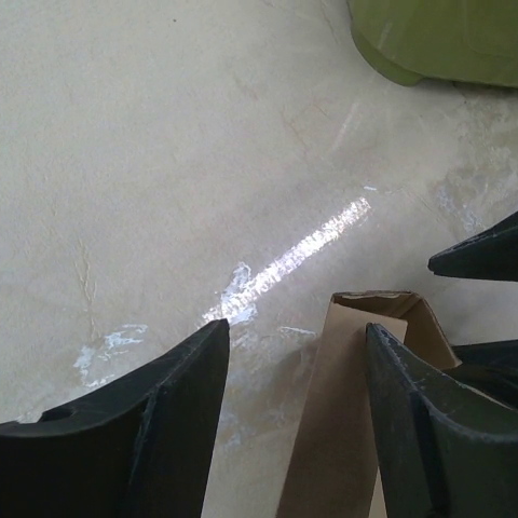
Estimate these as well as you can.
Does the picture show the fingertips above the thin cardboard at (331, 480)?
yes
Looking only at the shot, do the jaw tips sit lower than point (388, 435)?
no
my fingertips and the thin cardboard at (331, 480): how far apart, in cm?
5
